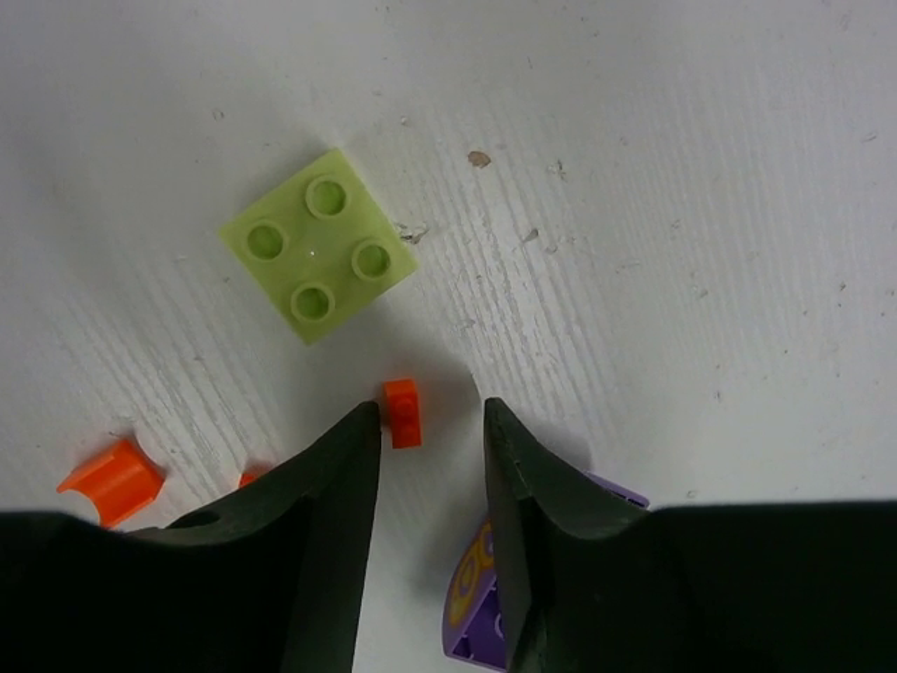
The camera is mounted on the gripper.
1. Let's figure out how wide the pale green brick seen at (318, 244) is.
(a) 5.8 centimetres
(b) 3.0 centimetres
b
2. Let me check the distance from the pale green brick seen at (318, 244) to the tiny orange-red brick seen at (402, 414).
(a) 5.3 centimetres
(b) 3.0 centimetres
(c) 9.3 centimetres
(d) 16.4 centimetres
a
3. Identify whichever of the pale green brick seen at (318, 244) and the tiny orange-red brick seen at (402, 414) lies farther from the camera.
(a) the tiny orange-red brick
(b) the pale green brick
a
